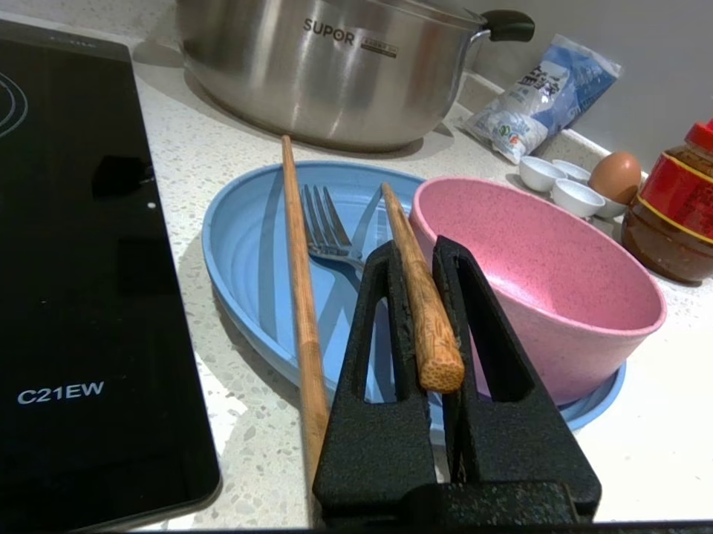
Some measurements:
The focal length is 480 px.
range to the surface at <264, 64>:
34 cm
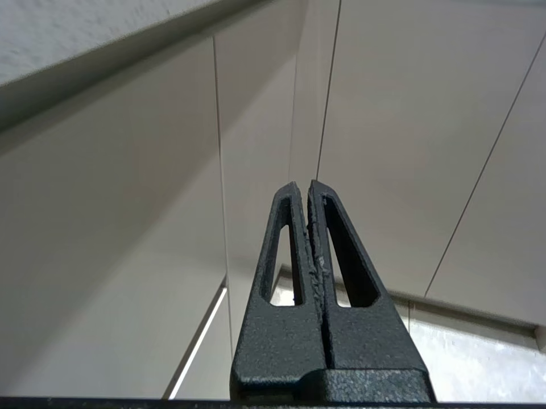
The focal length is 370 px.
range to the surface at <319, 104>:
74 cm
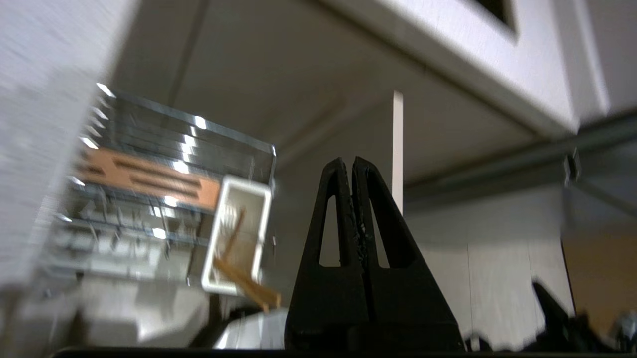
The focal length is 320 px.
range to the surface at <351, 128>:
52 cm
